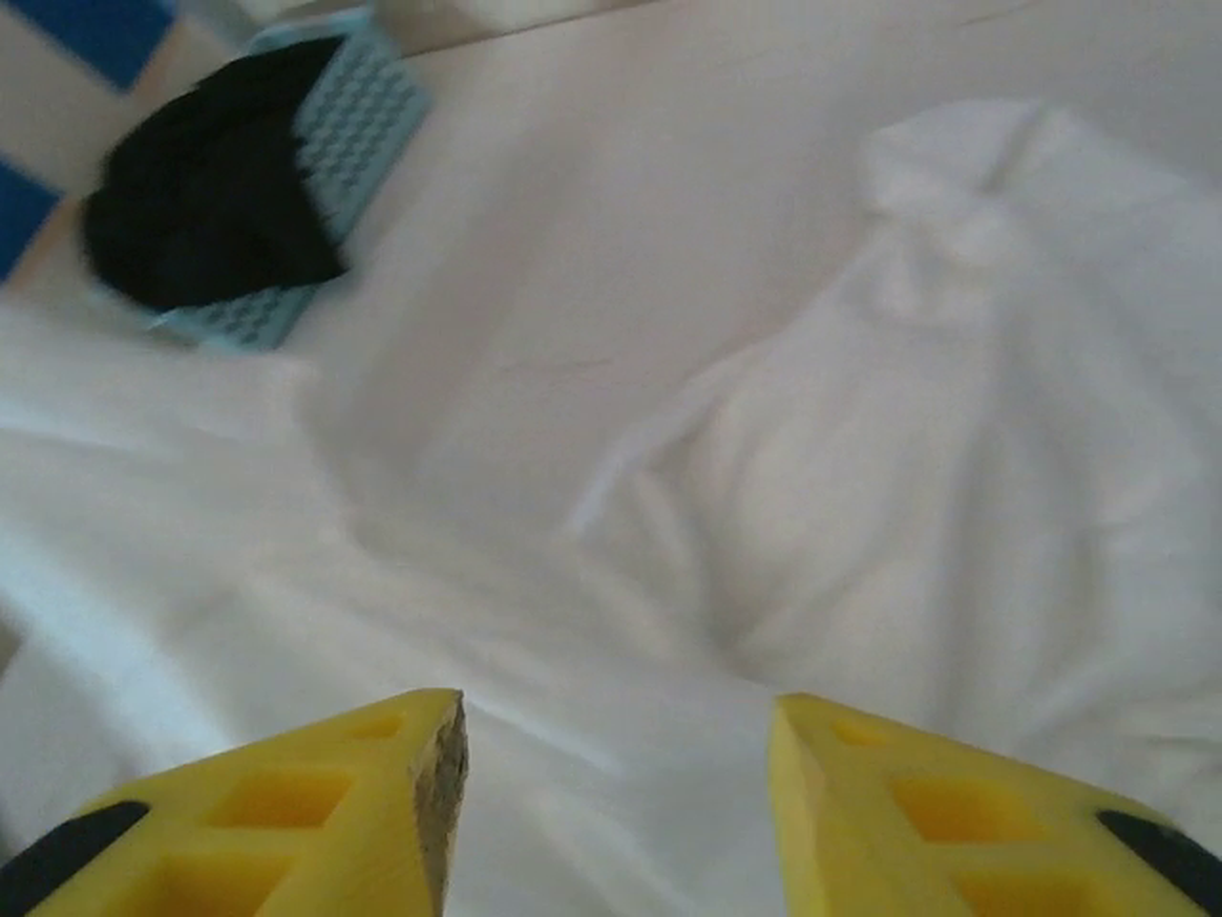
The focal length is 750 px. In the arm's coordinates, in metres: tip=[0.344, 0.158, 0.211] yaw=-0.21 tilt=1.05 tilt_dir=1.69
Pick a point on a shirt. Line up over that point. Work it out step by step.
Shirt: at (917, 480)
Where the gripper would land: (912, 813)
Gap right in the picture ≈ 0.026 m
Gap up in the picture ≈ 0.097 m
Picture right, in the arm's axes = (cos(yaw), sin(yaw)) = (cos(-0.21), sin(-0.21)) = (0.978, -0.208)
Picture up, in the arm's axes = (-sin(yaw), cos(yaw)) = (0.208, 0.978)
Move = gap right × picture right + gap up × picture up = 0.026 × (0.978, -0.208) + 0.097 × (0.208, 0.978) = (0.046, 0.089) m
New position = tip + move = (0.344, 0.158) + (0.046, 0.089) = (0.390, 0.247) m
Distance to move = √(0.046² + 0.089²) = 0.100 m
Lined up before moving (within 0.02 m)? 0.100 ≥ 0.02, so no
